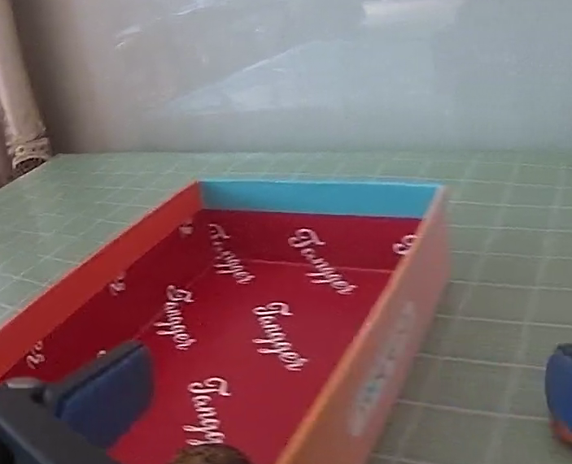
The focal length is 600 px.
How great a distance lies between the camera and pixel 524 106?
0.49 m

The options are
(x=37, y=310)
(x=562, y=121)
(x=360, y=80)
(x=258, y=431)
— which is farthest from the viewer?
(x=360, y=80)

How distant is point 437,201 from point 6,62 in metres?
0.65

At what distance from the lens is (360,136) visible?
586mm

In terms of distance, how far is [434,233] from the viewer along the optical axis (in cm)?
29.8

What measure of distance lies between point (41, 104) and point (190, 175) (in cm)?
36.6

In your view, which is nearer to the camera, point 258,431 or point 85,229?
point 258,431

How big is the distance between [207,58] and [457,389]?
0.49 m

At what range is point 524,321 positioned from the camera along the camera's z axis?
289mm

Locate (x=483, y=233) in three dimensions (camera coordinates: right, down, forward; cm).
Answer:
(12.8, 0.2, 37.8)

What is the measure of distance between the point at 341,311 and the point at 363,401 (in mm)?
113

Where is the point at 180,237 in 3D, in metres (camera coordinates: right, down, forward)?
(-0.067, 0.004, 0.381)

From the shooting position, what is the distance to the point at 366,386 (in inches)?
8.61

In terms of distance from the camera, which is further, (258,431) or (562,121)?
(562,121)

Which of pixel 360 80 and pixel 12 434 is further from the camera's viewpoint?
pixel 360 80

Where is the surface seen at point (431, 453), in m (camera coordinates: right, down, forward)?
(0.057, 0.090, 0.228)

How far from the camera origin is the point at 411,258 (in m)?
0.26

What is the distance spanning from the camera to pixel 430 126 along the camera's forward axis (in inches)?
21.49

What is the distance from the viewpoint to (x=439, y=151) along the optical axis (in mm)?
516

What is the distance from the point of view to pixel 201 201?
0.40 m

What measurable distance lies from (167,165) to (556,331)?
0.45 meters

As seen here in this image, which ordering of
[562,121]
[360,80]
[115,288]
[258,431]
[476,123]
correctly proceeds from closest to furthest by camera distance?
[258,431], [115,288], [562,121], [476,123], [360,80]

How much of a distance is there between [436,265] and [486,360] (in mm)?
57
